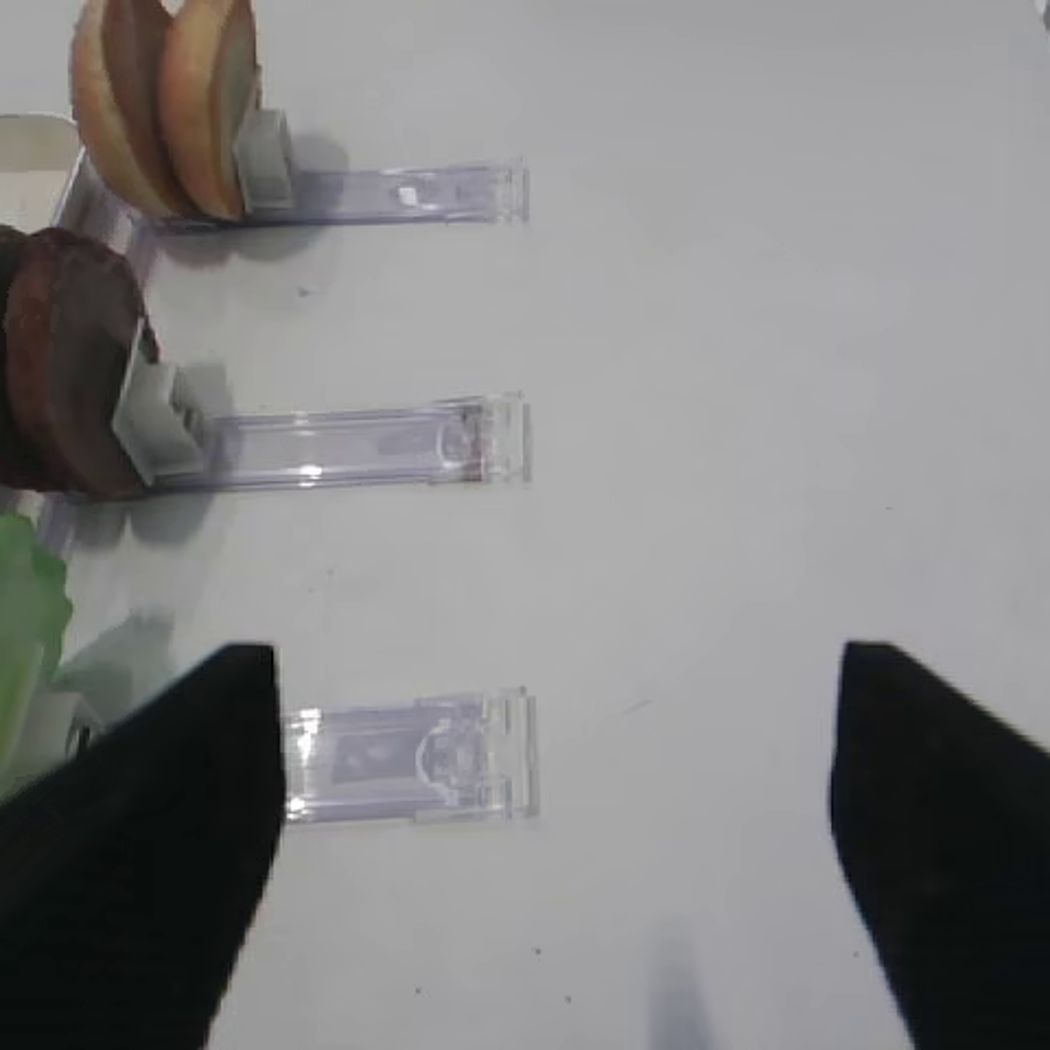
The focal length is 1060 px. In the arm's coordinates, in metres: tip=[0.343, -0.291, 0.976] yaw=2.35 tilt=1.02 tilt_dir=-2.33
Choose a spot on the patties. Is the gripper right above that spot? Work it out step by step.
Patties: at (40, 362)
Going straight down, the gripper lands at: (592, 1038)
Offset right in the picture ≈ -0.159 m
Offset up in the picture ≈ 0.169 m
Picture right, in the arm's axes = (cos(yaw), sin(yaw)) = (cos(2.35), sin(2.35)) = (-0.703, 0.711)
Picture up, in the arm's axes = (-sin(yaw), cos(yaw)) = (-0.711, -0.703)
Move = offset right · picture right + offset up · picture up = -0.159 · (-0.703, 0.711) + 0.169 · (-0.711, -0.703) = (-0.008, -0.232) m
Goal = tip + move = (0.343, -0.291) + (-0.008, -0.232) = (0.335, -0.523) m
Length of the move = √((-0.008)² + (-0.232)²) = 0.232 m
Lined up (within 0.02 m)? 0.232 ≥ 0.02, so no
